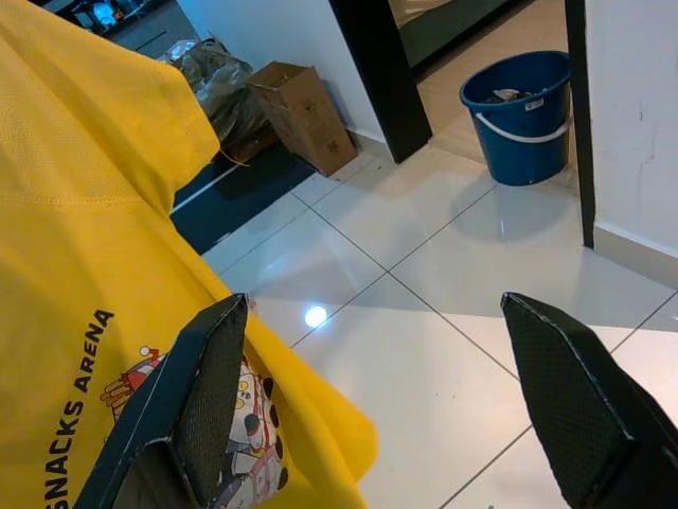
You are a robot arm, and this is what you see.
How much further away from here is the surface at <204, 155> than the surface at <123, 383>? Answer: Around 45 mm
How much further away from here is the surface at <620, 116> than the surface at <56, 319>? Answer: Around 500 mm
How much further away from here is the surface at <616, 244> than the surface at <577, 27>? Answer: Around 194 mm
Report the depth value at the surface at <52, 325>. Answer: Around 240 mm
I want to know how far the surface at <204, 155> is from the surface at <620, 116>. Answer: Around 752 mm
